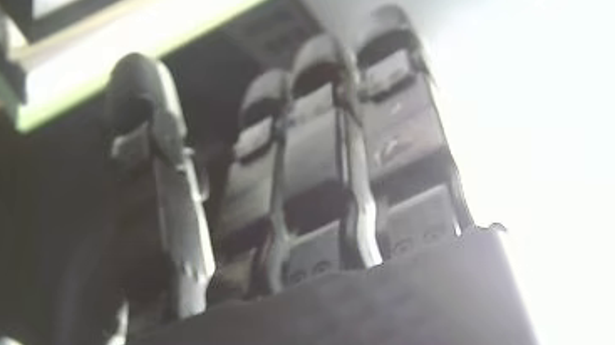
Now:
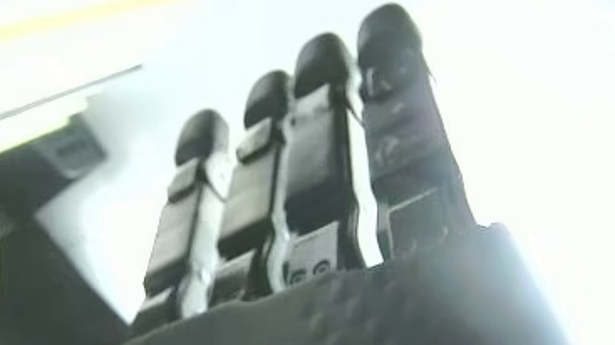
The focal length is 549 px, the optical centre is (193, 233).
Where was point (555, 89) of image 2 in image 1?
out of view
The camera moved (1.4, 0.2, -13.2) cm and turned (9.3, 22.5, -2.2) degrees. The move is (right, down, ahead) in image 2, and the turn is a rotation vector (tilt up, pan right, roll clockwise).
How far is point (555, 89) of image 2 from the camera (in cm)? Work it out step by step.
Same point in image 1: out of view, so can't triangulate
Depth by eye ≈ 36.3 cm
